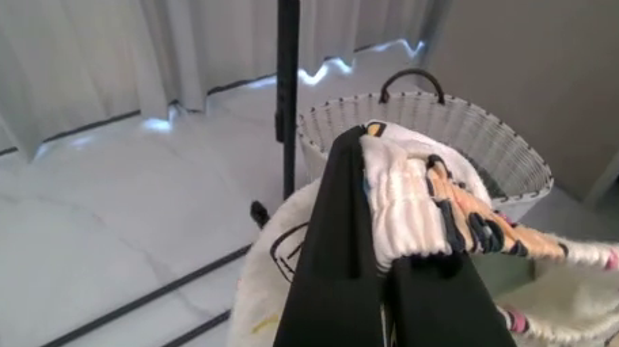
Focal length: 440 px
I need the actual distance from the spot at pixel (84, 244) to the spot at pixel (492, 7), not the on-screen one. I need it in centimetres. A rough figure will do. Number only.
146
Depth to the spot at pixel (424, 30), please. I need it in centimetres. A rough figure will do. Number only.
197
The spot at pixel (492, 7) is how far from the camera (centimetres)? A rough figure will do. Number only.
145
